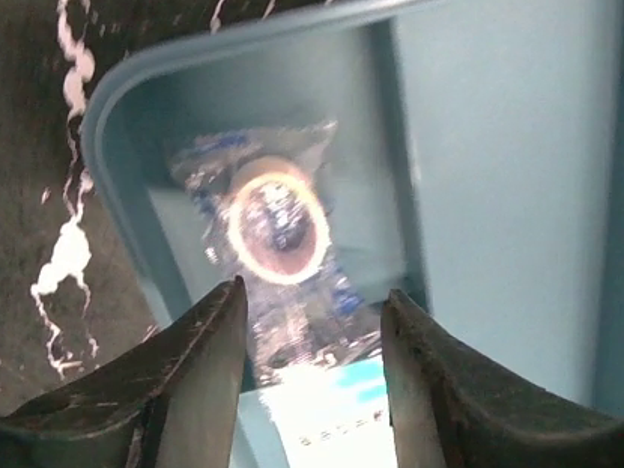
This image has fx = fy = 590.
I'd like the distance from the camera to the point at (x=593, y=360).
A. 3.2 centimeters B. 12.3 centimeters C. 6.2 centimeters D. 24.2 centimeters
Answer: D
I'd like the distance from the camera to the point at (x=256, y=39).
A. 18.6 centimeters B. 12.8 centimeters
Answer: B
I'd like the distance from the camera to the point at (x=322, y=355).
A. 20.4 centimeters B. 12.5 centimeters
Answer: A
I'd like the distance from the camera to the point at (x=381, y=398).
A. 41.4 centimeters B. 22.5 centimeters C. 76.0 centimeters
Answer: B
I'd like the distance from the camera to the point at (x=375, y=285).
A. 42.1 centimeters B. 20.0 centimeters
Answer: B
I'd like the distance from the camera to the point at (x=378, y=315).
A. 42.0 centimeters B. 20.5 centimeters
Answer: B
